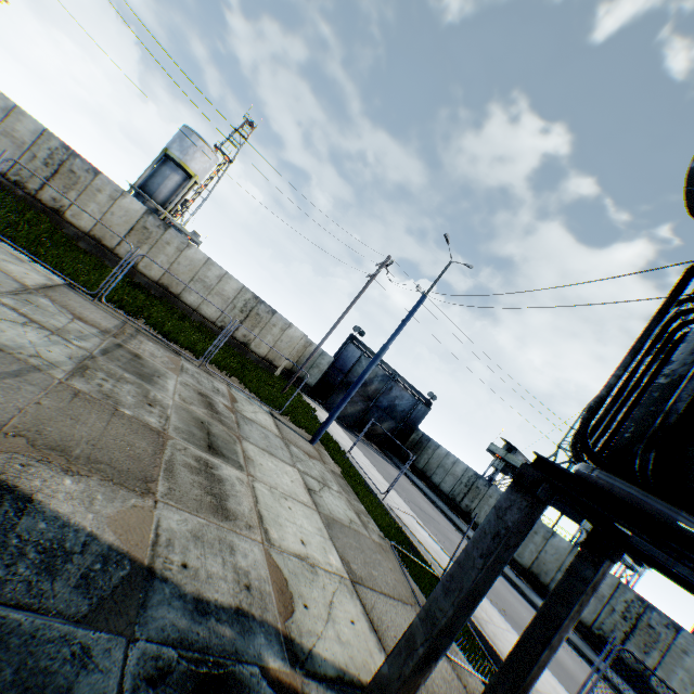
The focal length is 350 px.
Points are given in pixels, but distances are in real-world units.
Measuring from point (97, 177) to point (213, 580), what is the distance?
19.9 m

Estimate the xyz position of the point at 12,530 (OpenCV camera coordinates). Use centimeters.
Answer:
(-308, 169, 320)

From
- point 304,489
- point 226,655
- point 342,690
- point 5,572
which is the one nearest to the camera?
point 5,572

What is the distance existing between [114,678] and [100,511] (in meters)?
1.82

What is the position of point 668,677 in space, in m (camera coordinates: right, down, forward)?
(13.72, 14.09, 14.80)

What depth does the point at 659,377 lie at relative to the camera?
346cm

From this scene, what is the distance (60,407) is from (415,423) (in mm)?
29785

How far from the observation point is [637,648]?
1588 cm

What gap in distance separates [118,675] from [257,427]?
8370 millimetres

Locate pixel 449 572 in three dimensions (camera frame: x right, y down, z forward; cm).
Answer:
(115, 252, 389)

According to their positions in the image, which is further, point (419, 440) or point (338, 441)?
point (419, 440)

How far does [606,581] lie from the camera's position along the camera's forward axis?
17.9 meters

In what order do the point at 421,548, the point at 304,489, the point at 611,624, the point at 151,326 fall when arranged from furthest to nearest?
the point at 611,624 > the point at 151,326 > the point at 421,548 > the point at 304,489

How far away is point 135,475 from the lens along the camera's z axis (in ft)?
16.5

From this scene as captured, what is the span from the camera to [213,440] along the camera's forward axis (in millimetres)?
7918

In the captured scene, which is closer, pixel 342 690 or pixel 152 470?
pixel 342 690

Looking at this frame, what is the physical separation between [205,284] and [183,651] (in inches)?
746

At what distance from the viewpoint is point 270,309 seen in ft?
70.9

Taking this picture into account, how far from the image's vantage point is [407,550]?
1091 cm

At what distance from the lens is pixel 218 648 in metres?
3.56

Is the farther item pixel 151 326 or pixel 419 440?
pixel 419 440

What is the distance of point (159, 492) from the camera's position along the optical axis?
5.07 m

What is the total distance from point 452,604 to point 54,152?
22641 millimetres
